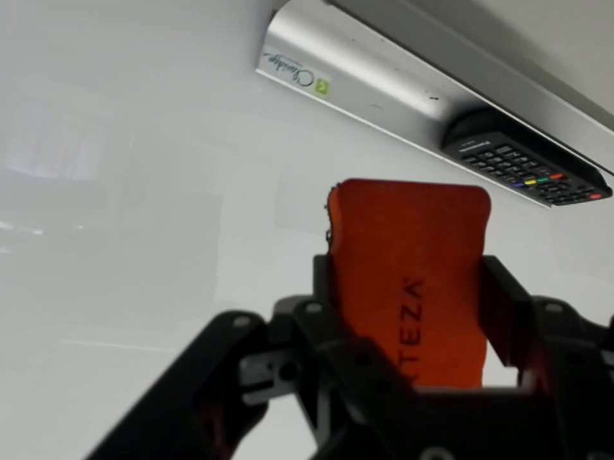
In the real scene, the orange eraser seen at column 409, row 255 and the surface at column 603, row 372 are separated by 72mm, point to point.
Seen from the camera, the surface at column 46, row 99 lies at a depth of 253mm.
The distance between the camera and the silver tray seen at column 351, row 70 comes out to 300mm.
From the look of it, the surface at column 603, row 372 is 91mm from the camera.
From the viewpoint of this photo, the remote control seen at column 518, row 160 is 337mm away.
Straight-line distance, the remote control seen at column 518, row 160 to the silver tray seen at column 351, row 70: 139mm.
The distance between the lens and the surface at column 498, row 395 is 94mm.
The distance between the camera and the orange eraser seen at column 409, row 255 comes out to 156mm.
